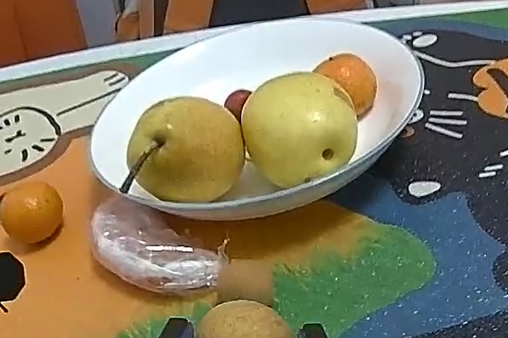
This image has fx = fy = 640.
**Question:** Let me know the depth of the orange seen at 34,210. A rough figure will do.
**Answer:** 37cm or so.

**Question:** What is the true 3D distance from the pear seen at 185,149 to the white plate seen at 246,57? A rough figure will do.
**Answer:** That's roughly 17cm.

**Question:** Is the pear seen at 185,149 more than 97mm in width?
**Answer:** No.

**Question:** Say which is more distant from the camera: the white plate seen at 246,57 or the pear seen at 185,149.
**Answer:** The white plate is further.

